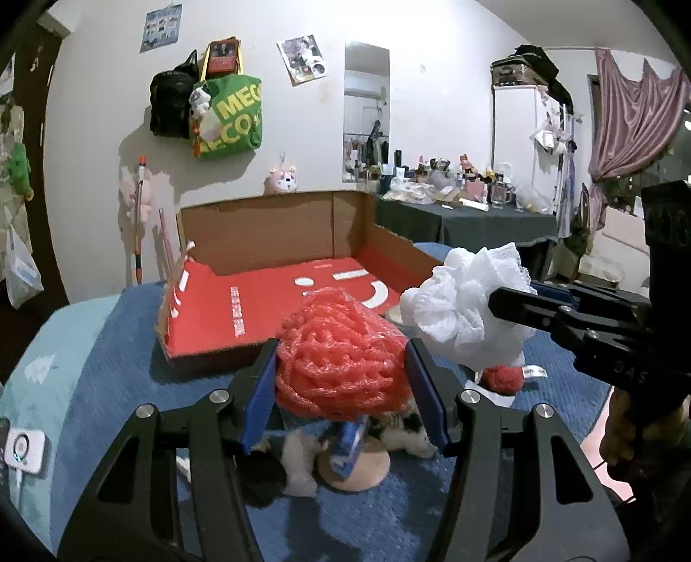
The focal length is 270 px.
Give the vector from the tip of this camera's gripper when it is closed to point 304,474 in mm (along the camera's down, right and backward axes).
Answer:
(96, -25, -9)

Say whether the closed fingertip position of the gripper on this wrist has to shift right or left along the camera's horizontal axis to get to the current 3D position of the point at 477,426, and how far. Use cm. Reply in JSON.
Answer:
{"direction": "right", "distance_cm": 4.0}

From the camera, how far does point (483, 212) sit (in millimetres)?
1082

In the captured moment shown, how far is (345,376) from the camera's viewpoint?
10.0 centimetres

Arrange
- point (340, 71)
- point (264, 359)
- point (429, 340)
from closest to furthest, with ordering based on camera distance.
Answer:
1. point (264, 359)
2. point (429, 340)
3. point (340, 71)

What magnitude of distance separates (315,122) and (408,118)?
0.604m

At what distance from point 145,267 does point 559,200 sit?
287.2 centimetres

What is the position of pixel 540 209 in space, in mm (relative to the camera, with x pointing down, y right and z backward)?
(-409, 1227, -1284)

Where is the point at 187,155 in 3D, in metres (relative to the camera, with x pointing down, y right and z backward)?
(-0.569, -0.735, -1.011)

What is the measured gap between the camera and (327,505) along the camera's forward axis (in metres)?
0.132

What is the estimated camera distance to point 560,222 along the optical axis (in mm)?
1669

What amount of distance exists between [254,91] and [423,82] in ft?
3.518

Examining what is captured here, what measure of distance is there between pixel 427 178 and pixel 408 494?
4.608 feet

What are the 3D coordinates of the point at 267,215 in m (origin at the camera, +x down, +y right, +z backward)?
(-0.106, -0.133, -0.452)

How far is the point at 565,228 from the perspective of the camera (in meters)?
1.657

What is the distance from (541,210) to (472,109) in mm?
918

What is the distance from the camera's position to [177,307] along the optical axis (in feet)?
0.964

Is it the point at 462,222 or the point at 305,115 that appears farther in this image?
the point at 305,115

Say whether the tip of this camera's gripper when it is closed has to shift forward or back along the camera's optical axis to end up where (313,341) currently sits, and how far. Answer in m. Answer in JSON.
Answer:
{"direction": "back", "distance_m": 0.024}

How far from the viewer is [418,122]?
56.23 inches

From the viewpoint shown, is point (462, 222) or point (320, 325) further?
point (462, 222)

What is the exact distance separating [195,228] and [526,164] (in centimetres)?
206.0

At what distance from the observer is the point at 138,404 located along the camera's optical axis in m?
0.186

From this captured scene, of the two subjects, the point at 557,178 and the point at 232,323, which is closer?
the point at 232,323

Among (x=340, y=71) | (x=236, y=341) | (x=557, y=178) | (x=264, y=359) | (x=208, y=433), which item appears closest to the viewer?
(x=208, y=433)

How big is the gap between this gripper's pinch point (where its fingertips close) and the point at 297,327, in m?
0.027

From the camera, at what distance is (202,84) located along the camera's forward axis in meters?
0.783
